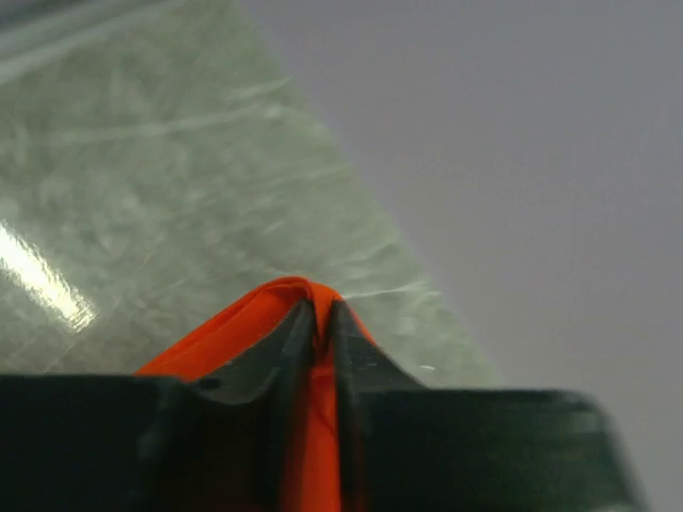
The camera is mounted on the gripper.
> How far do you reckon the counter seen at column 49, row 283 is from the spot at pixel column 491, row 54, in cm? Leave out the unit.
39.6
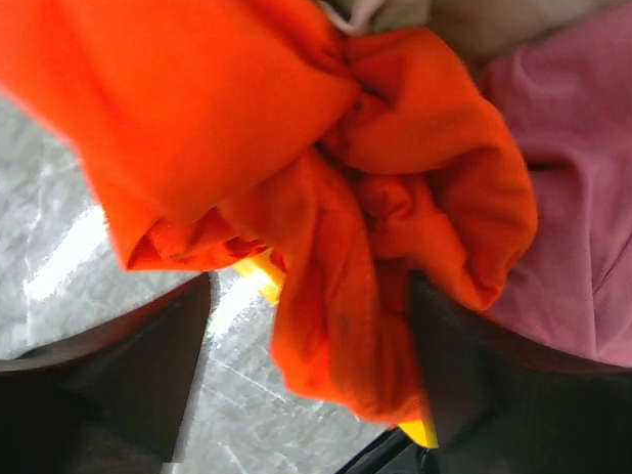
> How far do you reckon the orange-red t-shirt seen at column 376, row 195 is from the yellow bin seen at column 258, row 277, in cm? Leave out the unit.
8.4
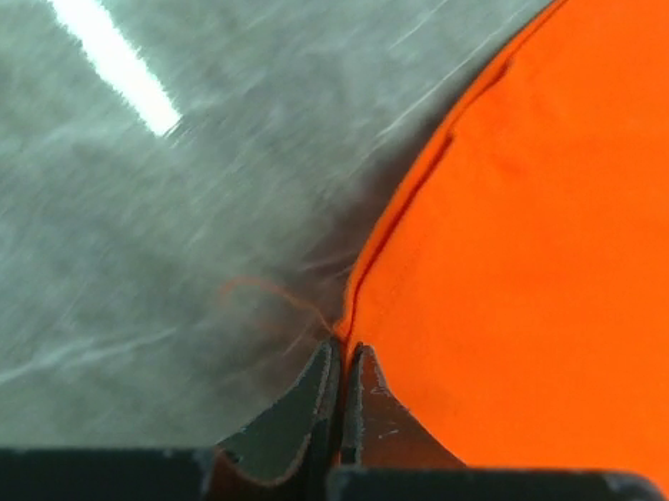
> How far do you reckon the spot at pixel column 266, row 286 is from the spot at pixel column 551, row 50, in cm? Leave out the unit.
15.4
